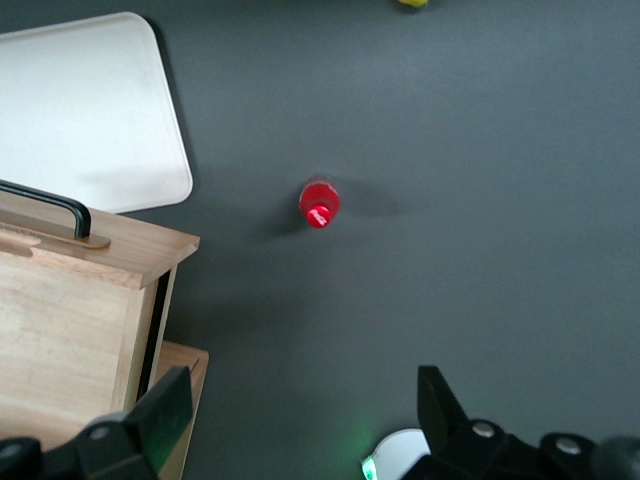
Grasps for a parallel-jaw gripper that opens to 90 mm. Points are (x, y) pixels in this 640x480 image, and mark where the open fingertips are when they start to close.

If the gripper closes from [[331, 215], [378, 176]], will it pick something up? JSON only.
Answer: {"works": false, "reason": "finger_hits_object"}

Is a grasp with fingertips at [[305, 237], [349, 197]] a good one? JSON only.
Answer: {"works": true}

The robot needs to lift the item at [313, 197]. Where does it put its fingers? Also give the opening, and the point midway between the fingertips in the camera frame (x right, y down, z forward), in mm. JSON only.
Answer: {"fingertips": [[303, 186], [336, 229]], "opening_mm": 65, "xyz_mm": [-5, -38, 453]}

